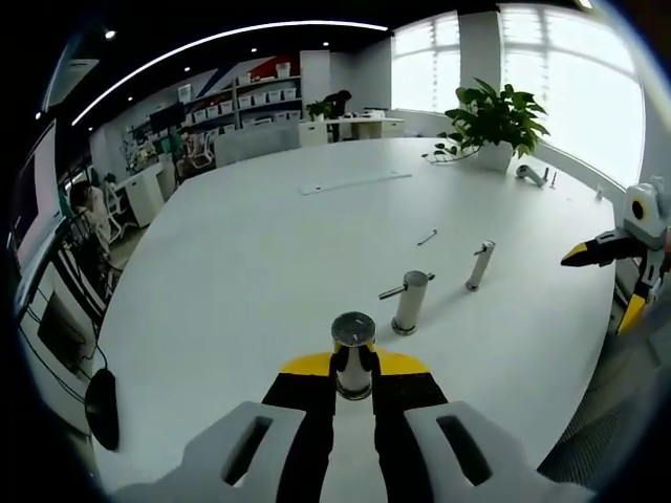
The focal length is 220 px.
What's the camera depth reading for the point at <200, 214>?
43.3 cm.

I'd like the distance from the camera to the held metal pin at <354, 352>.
9.3 cm.

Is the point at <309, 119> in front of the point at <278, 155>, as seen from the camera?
No.

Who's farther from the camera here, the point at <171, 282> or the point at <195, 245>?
The point at <195, 245>.

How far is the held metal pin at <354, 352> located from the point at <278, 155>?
94.3 cm.

